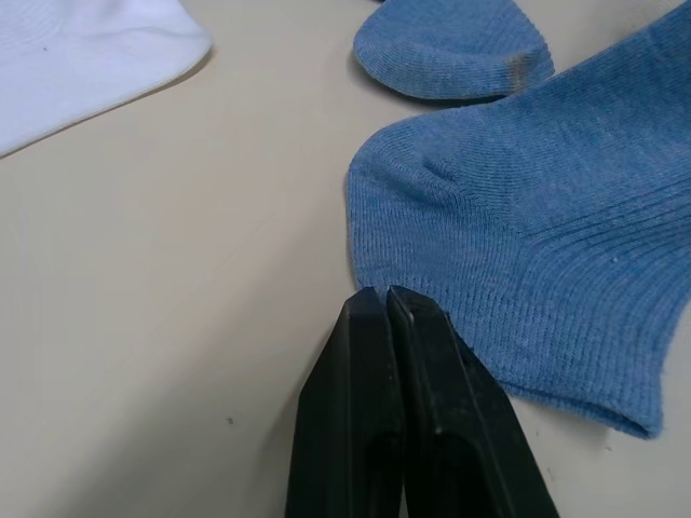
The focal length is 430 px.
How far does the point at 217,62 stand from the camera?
0.172 metres

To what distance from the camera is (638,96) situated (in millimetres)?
109

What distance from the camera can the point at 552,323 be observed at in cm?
9.3

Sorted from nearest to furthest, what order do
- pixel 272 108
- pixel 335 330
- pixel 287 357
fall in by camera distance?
pixel 335 330 → pixel 287 357 → pixel 272 108

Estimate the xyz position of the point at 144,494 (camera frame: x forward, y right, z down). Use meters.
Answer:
(0.080, -0.037, 0.044)

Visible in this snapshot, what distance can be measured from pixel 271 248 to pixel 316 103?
0.071 meters

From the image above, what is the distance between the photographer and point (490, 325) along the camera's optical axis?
0.308 ft

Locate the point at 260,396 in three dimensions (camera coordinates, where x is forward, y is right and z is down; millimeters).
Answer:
(92, -18, 30)

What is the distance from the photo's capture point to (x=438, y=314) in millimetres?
78

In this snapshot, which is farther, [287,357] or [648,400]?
[287,357]

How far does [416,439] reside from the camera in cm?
6.1

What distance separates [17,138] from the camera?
0.434 ft

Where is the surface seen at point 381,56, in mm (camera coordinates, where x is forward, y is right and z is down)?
(159, 15, -75)

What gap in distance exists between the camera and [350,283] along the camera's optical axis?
11.0cm

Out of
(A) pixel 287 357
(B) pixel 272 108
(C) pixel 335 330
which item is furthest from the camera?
(B) pixel 272 108

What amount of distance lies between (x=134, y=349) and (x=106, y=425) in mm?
17

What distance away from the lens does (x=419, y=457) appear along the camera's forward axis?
6.0 centimetres

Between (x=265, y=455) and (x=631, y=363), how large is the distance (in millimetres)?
75

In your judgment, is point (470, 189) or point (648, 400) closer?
point (648, 400)

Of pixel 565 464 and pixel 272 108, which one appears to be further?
pixel 272 108

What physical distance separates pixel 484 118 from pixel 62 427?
0.433ft

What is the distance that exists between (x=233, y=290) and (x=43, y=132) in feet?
0.290

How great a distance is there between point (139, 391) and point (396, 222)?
0.238 ft
